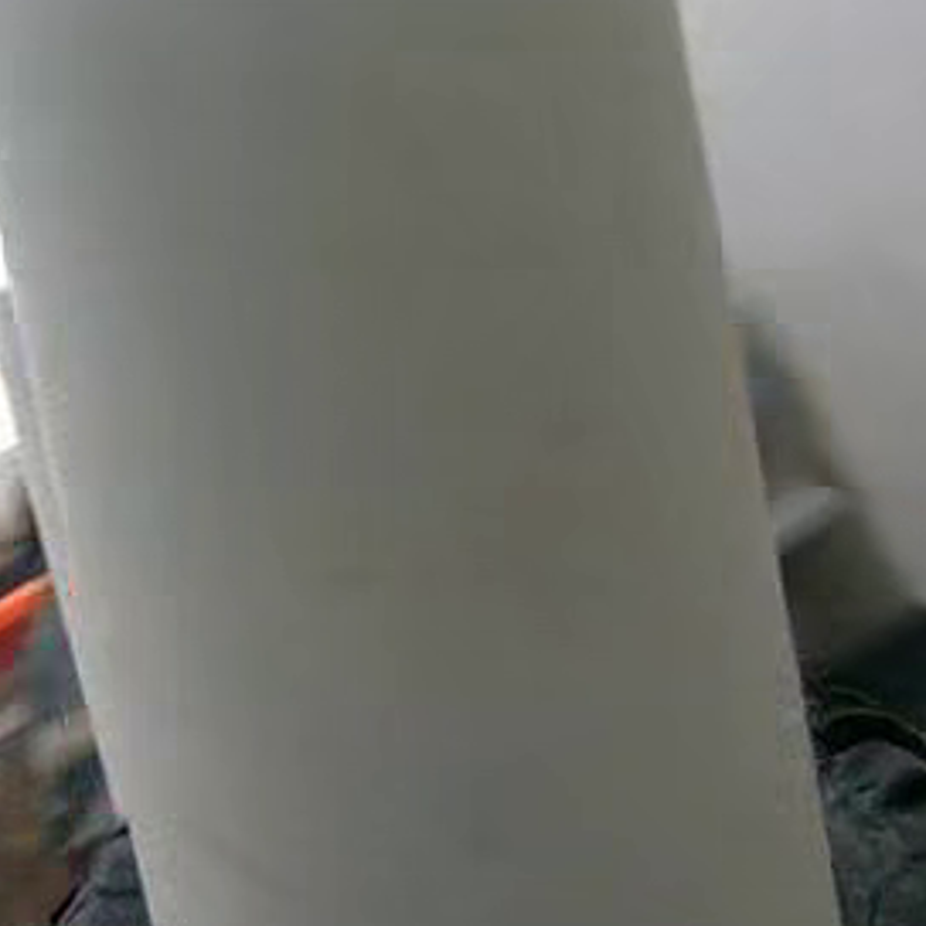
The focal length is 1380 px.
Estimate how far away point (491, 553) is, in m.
0.055
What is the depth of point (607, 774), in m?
0.056
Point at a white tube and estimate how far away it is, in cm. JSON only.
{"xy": [345, 158], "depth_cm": 5.4}
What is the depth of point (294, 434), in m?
0.055
